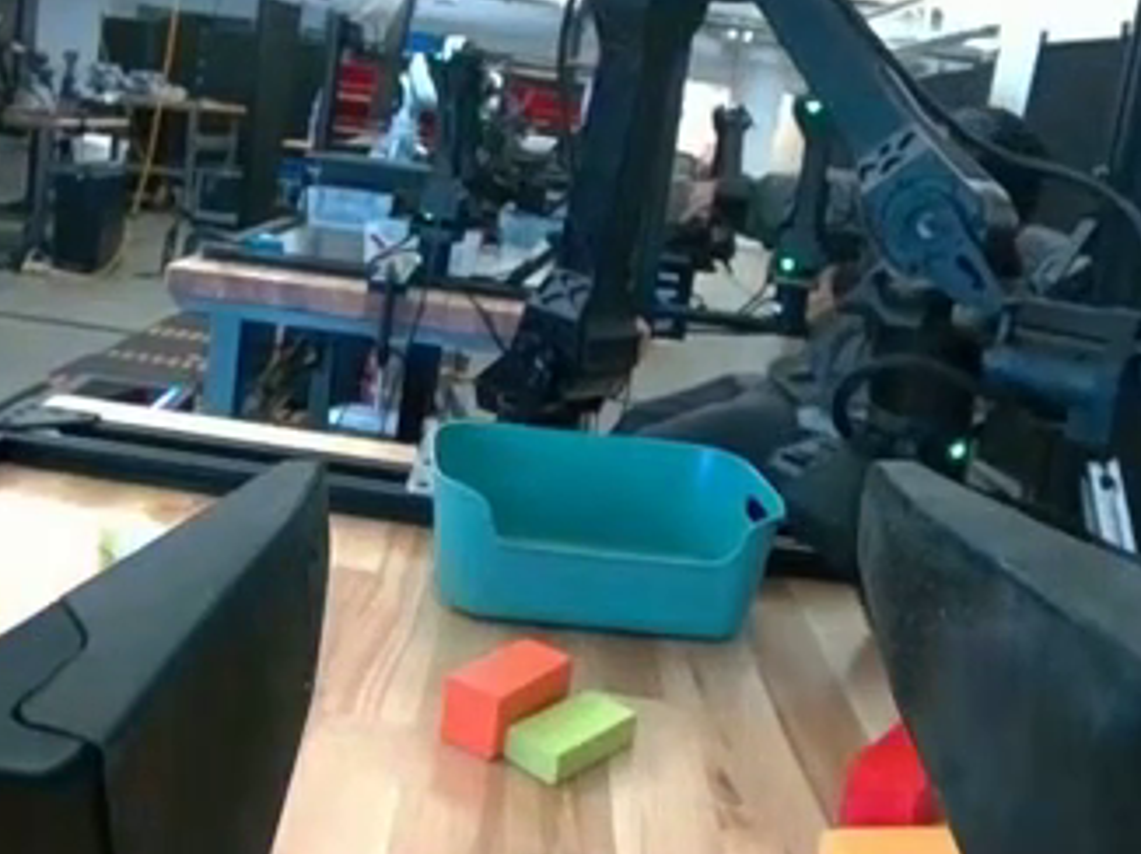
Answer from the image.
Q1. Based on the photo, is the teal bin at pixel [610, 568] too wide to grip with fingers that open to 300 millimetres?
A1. no

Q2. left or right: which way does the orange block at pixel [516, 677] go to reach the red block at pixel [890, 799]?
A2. right

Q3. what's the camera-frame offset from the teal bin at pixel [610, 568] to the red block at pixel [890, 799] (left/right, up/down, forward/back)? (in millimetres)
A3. 101 to the right, 63 down, 148 back

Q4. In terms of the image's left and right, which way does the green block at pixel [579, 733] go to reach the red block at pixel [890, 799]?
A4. right

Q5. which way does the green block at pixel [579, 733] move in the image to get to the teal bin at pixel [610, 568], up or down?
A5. up

